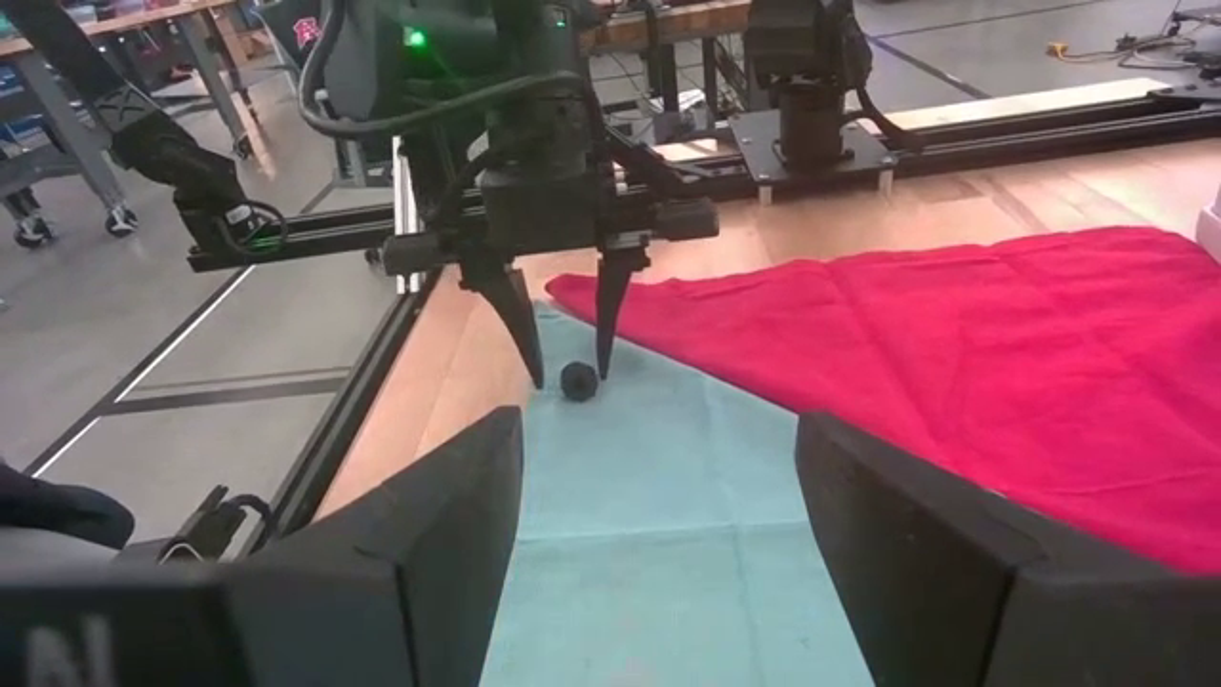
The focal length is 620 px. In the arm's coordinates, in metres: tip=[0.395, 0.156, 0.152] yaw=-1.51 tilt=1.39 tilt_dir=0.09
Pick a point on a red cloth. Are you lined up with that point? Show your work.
Red cloth: pixel (1015, 353)
Going straight down, the gripper lands: below the picture
Offset right in the picture ≈ 0.193 m
Offset up in the picture ≈ 0.207 m
Picture right, in the arm's axes = (cos(yaw), sin(yaw)) = (cos(-1.51), sin(-1.51)) = (0.061, -0.998)
Picture up, in the arm's axes = (-sin(yaw), cos(yaw)) = (0.998, 0.061)
Move = offset right × picture right + offset up × picture up = 0.193 × (0.061, -0.998) + 0.207 × (0.998, 0.061) = (0.218, -0.180) m
New position = tip + move = (0.395, 0.156) + (0.218, -0.180) = (0.613, -0.024) m
Distance to move = √(0.218² + (-0.180)²) = 0.283 m
Lined up (within 0.02 m)? 0.283 ≥ 0.02, so no
